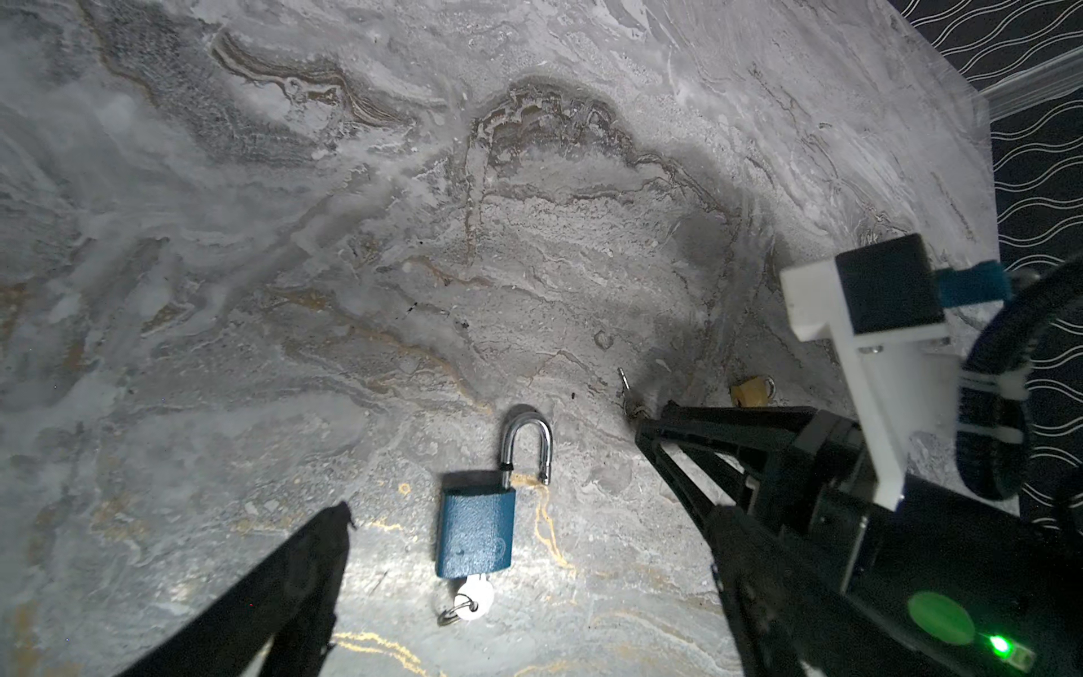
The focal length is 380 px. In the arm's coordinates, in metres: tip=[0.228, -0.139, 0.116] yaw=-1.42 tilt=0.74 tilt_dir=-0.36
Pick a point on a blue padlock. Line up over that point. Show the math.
Blue padlock: at (479, 509)
Spot straight below the gripper: (439, 458)
Offset right in the image: about 0.018 m
Offset up in the image: about -0.021 m
Image right, in the arm's axes = (cos(yaw), sin(yaw)) = (cos(-1.42), sin(-1.42)) = (0.150, -0.989)
Image up, in the arm's axes = (-sin(yaw), cos(yaw)) = (0.989, 0.150)
Move = offset right * image right + offset up * image up = 0.018 * (0.150, -0.989) + (-0.021) * (0.989, 0.150) = (-0.018, -0.021) m
Target = tip + move = (0.228, -0.139) + (-0.018, -0.021) = (0.210, -0.160) m
Distance to move = sqrt((-0.018)^2 + (-0.021)^2) = 0.028 m
Lined up before moving (within 0.02 m)? 0.028 >= 0.02, so no
